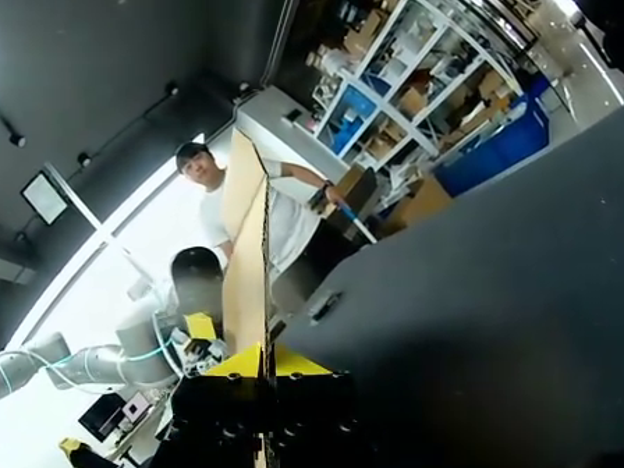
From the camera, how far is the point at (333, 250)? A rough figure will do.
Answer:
~154 cm
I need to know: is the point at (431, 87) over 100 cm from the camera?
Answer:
yes
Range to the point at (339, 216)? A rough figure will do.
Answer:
~220 cm
